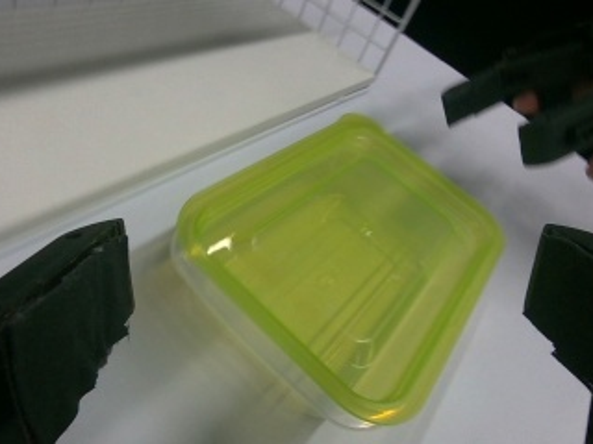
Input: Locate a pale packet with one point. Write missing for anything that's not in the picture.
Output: missing
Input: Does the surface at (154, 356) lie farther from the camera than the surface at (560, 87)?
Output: No.
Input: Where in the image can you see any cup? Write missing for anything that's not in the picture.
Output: missing
